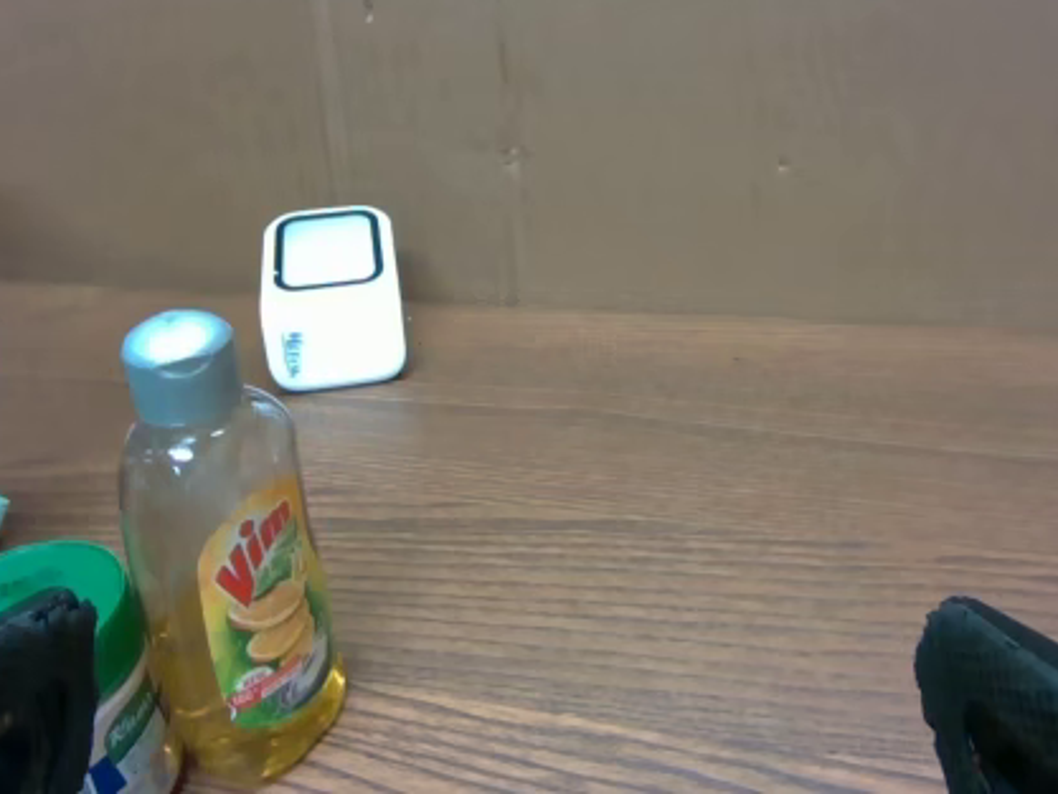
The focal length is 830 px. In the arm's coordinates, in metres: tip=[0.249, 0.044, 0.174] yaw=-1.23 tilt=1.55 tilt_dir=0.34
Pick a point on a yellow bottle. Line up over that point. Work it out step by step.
Yellow bottle: at (222, 556)
Spot straight below the gripper: below the picture
Gap right in the picture ≈ -0.096 m
Gap up in the picture ≈ 0.123 m
Picture right, in the arm's axes = (cos(yaw), sin(yaw)) = (cos(-1.23), sin(-1.23)) = (0.334, -0.942)
Picture up, in the arm's axes = (-sin(yaw), cos(yaw)) = (0.942, 0.334)
Move = gap right × picture right + gap up × picture up = -0.096 × (0.334, -0.942) + 0.123 × (0.942, 0.334) = (0.084, 0.132) m
Target = tip + move = (0.249, 0.044) + (0.084, 0.132) = (0.333, 0.176) m
Distance to move = √(0.084² + 0.132²) = 0.156 m
Lined up already (within 0.02 m)? 0.156 ≥ 0.02, so no
